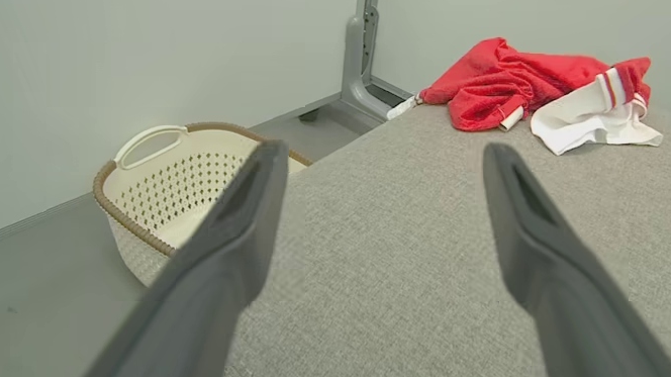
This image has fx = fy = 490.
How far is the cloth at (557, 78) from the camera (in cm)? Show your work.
Actual size: about 19.1 cm
Opposite edges: (427, 88), (644, 73)
Size in the image = sqrt((644 - 427)^2 + (88 - 73)^2) = 218 px
Depth = focal length * actual size / size in the image = 490 * 19.1 / 218 = 42.9 cm
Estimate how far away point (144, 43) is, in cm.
66.8
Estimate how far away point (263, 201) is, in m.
0.089
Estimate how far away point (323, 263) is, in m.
0.295
